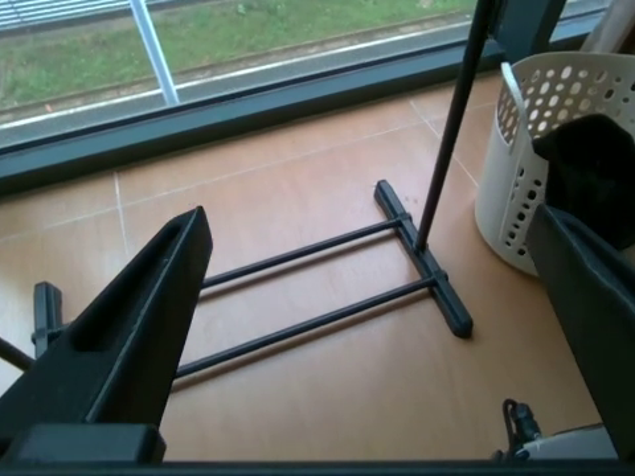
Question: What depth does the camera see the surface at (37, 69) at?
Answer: 934 millimeters

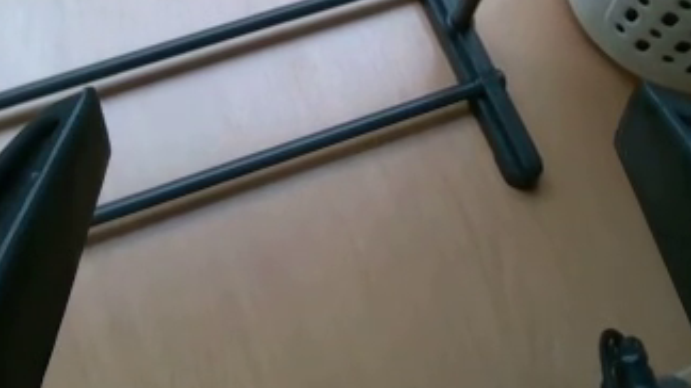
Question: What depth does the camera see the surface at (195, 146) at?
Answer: 756 millimeters

